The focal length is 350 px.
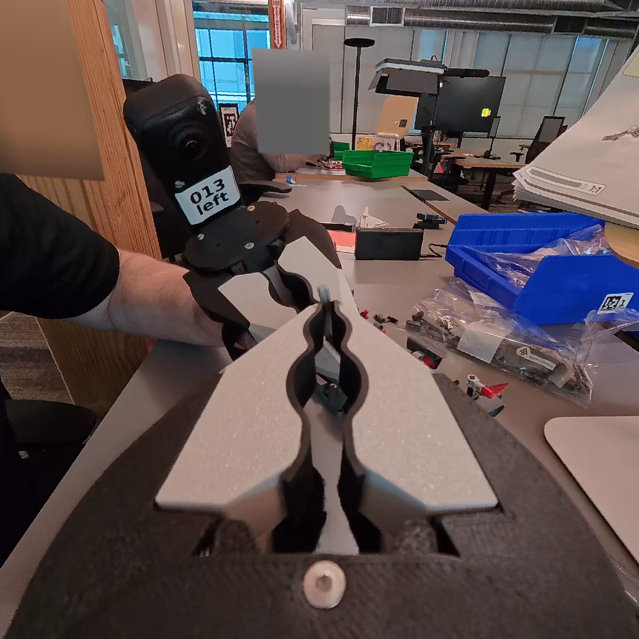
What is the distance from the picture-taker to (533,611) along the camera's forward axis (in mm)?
44

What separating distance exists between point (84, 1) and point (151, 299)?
17.84 inches

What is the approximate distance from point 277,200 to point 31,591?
1.264m

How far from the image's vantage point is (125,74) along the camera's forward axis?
12.663 ft

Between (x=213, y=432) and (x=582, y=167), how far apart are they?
366 millimetres

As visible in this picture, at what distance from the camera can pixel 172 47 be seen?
14.716ft

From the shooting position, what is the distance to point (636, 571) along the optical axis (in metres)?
0.202

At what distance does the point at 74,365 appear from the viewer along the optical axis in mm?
681

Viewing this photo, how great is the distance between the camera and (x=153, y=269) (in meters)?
0.422

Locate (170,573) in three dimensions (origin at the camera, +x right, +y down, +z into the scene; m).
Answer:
(-0.021, 0.036, 0.049)

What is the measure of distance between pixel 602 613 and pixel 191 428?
7.7cm

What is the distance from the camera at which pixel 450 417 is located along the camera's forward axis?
0.080 metres

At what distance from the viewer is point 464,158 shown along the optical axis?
419.9 centimetres

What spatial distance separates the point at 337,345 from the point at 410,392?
0.044 m

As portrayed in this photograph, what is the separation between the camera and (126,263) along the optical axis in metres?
0.435

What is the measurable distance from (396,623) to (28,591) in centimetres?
5.3

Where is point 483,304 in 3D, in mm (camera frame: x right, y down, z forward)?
(218, -17, 464)

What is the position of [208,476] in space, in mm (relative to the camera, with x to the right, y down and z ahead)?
(-21, 31, 67)
